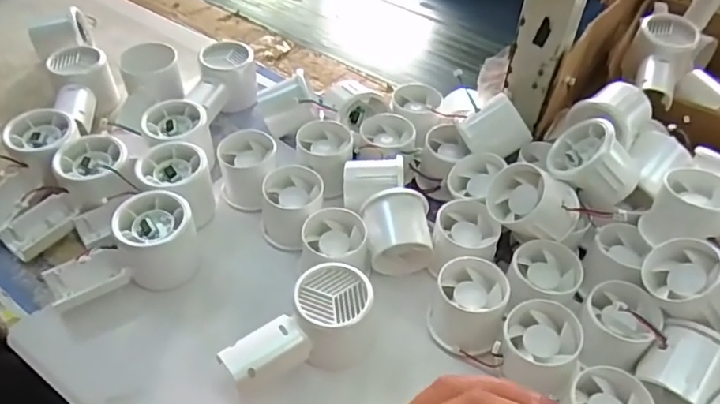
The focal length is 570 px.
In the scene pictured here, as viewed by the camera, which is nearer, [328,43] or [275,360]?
[275,360]

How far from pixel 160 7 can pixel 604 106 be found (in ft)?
1.880

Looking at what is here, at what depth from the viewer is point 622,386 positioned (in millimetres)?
373

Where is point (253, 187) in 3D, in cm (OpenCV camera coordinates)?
(-9.3, -1.3, 49.9)

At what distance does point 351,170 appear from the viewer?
1.605 feet

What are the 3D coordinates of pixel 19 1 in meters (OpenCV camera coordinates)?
(-0.438, -0.258, 0.734)

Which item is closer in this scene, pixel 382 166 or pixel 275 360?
pixel 275 360

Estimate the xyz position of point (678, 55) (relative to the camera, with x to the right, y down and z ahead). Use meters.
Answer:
(0.318, -0.146, 0.568)

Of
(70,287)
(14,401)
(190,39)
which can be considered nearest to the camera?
(70,287)

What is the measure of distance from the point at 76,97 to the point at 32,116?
0.062 meters

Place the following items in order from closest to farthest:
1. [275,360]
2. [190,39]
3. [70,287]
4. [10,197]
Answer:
[275,360], [70,287], [10,197], [190,39]

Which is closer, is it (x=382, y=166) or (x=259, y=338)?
(x=259, y=338)

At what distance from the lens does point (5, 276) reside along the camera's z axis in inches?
18.14

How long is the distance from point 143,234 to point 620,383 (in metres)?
0.354

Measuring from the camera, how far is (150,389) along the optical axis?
399 millimetres

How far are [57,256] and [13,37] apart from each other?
38.0cm

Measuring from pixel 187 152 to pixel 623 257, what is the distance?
370mm

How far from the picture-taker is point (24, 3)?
2.415 feet

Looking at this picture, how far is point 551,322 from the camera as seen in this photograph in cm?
40.8

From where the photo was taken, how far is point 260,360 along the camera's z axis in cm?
37.4

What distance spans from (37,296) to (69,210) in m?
0.077

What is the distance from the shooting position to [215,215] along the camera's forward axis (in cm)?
51.7

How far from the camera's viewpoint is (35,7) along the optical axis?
0.741m
